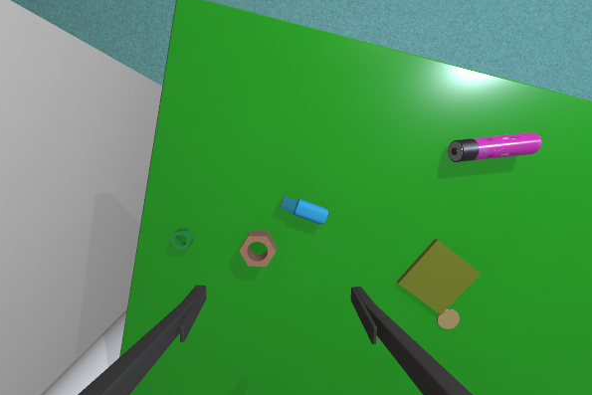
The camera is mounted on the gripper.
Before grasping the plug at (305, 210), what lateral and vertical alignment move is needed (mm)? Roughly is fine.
27 mm to the right; 35 mm up
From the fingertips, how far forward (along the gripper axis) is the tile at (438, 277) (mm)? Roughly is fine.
94 mm
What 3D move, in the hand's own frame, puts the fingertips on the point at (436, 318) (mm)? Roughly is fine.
176 mm to the right; 93 mm down; 99 mm forward
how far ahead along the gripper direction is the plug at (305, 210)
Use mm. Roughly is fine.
86 mm
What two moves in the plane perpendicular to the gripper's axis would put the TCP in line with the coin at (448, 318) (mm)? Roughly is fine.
188 mm to the right; 91 mm down
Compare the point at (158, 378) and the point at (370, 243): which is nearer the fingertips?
the point at (370, 243)
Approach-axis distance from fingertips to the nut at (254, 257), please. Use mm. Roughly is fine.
91 mm
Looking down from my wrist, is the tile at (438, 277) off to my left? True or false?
false
